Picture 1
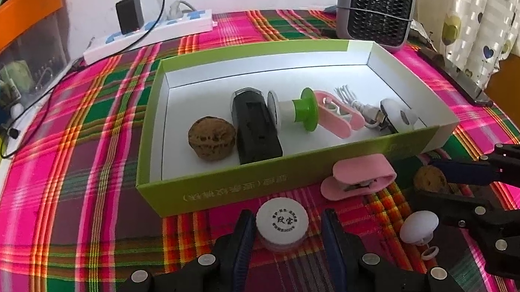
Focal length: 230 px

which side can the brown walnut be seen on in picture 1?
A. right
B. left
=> A. right
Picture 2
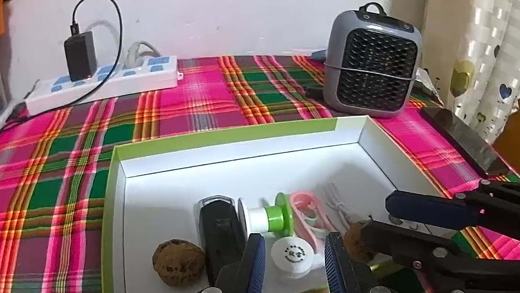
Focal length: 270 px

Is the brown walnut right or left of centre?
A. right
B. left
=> B. left
